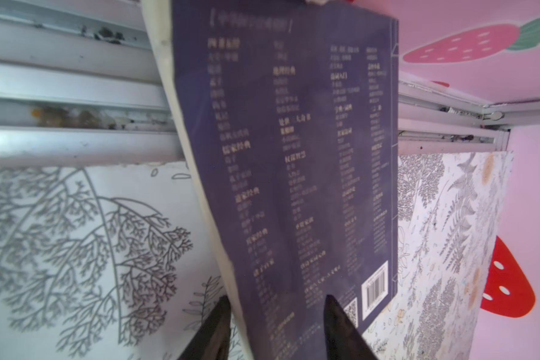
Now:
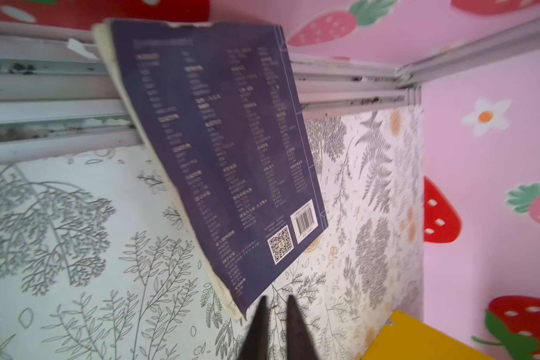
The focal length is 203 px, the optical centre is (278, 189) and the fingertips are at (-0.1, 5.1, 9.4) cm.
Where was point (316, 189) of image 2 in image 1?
[394, 247]
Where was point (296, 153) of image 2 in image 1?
[383, 200]
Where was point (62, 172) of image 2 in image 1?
[142, 186]
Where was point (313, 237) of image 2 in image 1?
[380, 308]
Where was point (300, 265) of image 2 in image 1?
[365, 330]
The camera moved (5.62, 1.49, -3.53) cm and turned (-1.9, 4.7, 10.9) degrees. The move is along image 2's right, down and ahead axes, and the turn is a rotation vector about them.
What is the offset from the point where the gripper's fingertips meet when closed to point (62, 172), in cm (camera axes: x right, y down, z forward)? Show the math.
Same point in image 1: (142, 186)
Lens distortion: small
Corrected for the turn = (142, 186) rotated by (1.9, -4.7, -10.9) degrees = (118, 208)
Parallax in x = 118 - 62 = 56 px
Pixels from centre = 118 - 278 = -160 px
Depth = (focal length × move right - pixels from centre × move ahead) / parallax = (203 × 5.62 - (-160) × (-3.53)) / 56 = (1140.86 - 564.8) / 56 = 576.06 / 56 = 10.3 cm
Right of the camera = (x - centre x) × depth / focal length = (62 - 278) × 10.3 / 203 = -11.0 cm
Down from the camera = (y - centre y) × depth / focal length = (172 - 189) × 10.3 / 203 = -0.9 cm
From the fingertips = (right, down, depth) - fingertips = (-11.0, -0.9, 10.3) - (-0.1, 5.1, 9.4) = (-10.9, -6.0, 0.9) cm
Would the fingertips close on that exact spot? no
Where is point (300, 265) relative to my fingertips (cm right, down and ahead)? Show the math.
Same point in image 1: (365, 330)
Lens distortion: small
Corrected for the turn = (365, 330) rotated by (1.9, -4.7, -10.9) degrees = (367, 299)
Parallax in x = 367 - 300 = 67 px
Pixels from centre = 367 - 278 = 89 px
Depth = (focal length × move right - pixels from centre × move ahead) / parallax = (203 × 5.62 - 89 × (-3.53)) / 67 = (1140.86 - (-314.17)) / 67 = 1455.03 / 67 = 21.7 cm
Right of the camera ≈ 2.4 cm
Down from the camera ≈ 7.6 cm
From the fingertips = (right, down, depth) - fingertips = (2.4, 7.6, 21.7) - (-0.1, 5.1, 9.4) = (2.5, 2.5, 12.3) cm
Would the fingertips close on that exact spot? no
